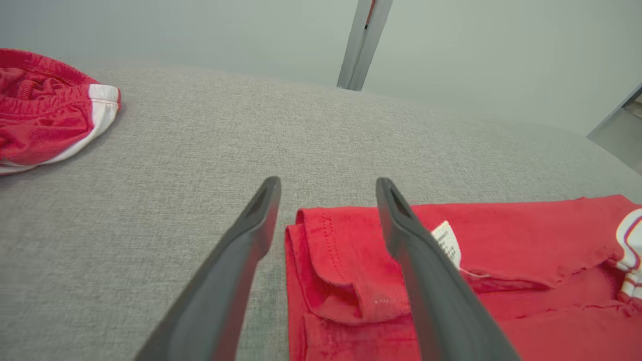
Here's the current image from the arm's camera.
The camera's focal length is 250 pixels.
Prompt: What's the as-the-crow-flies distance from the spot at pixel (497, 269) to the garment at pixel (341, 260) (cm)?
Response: 12.2 centimetres.

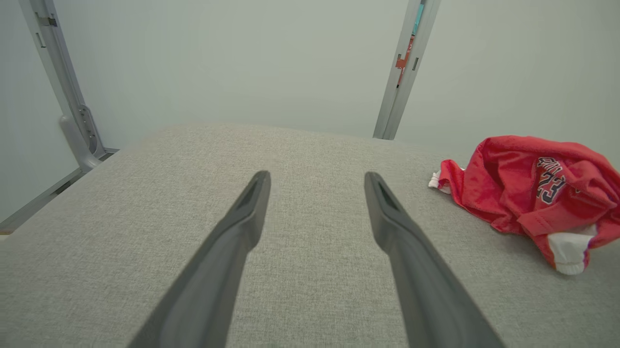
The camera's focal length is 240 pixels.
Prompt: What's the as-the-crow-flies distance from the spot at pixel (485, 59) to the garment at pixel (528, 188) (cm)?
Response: 58.2 centimetres.

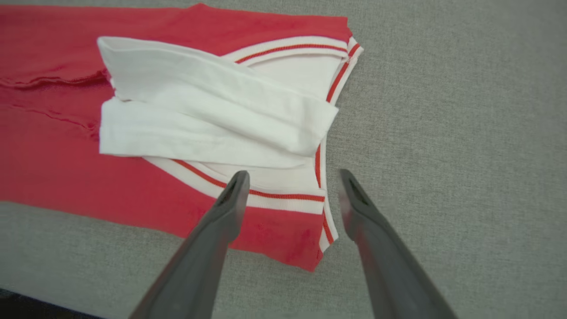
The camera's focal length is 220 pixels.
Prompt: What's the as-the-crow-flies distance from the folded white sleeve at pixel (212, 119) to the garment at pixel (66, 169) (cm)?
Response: 11.8 centimetres.

